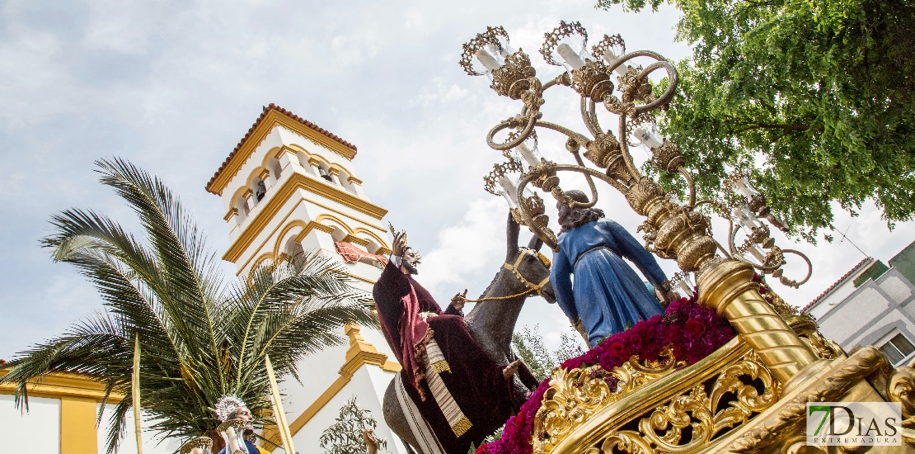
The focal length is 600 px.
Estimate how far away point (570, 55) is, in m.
4.371
